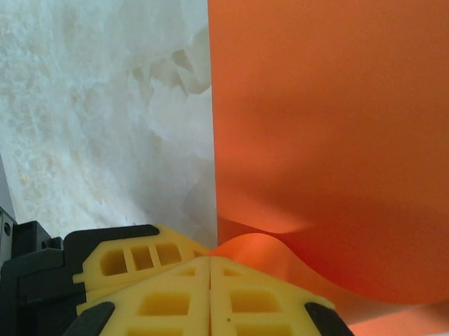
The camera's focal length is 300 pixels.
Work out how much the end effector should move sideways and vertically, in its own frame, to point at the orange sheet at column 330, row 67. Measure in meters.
Right: 0.036 m, up: 0.059 m
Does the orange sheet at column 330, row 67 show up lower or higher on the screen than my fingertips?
Higher
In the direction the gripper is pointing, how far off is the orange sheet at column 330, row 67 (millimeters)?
About 24 mm
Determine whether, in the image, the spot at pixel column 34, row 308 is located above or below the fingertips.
Below
